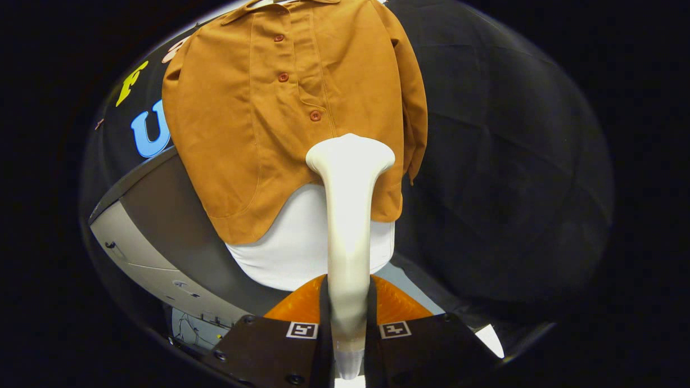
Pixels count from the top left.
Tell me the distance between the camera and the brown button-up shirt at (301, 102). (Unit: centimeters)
22.1 cm
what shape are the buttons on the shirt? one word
round
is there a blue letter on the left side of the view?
yes, a blue U
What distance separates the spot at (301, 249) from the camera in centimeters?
32.2 cm
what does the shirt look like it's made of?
woven fabric
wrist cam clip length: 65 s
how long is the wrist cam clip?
The clip is 65 s long.
